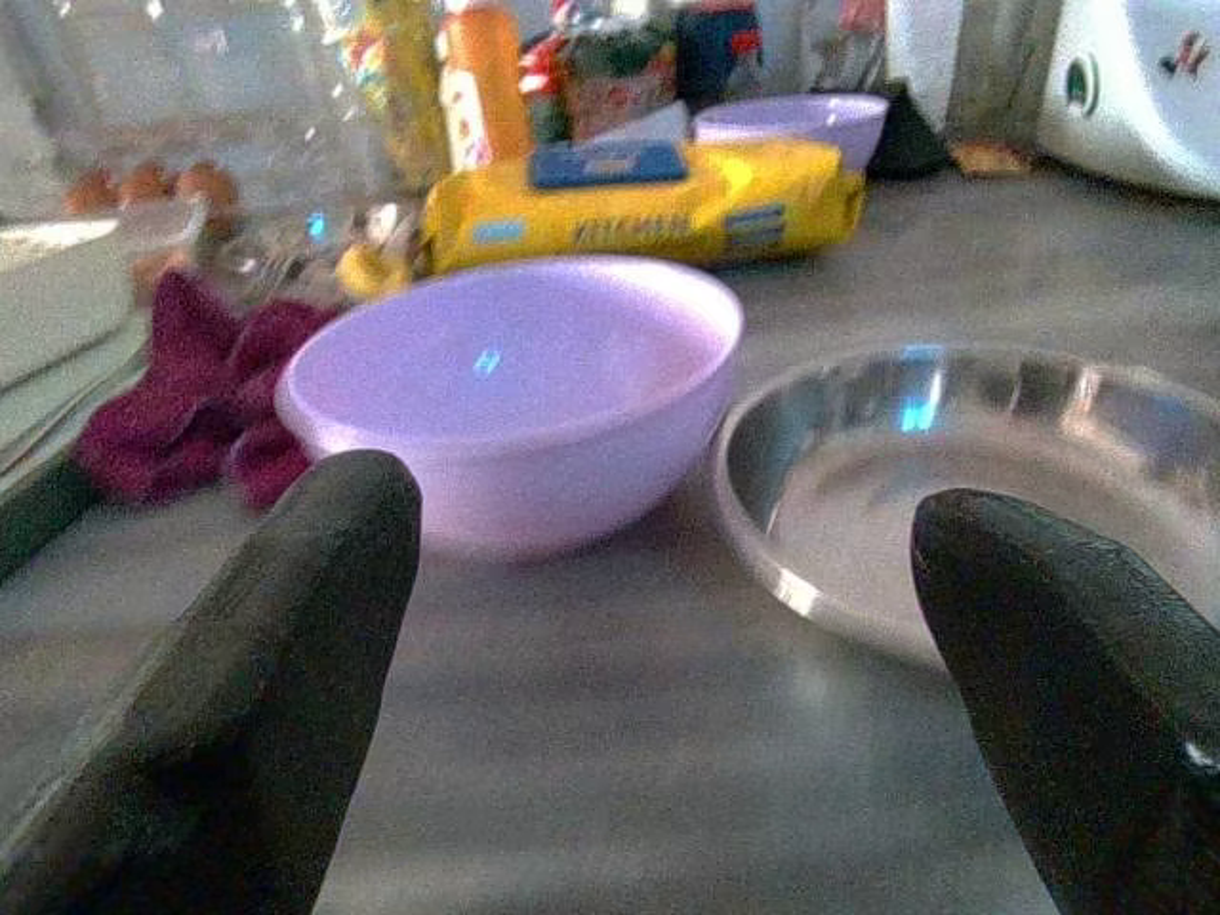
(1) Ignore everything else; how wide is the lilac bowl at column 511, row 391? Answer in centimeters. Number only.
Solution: 11.8
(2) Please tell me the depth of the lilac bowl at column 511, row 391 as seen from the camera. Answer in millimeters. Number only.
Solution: 284
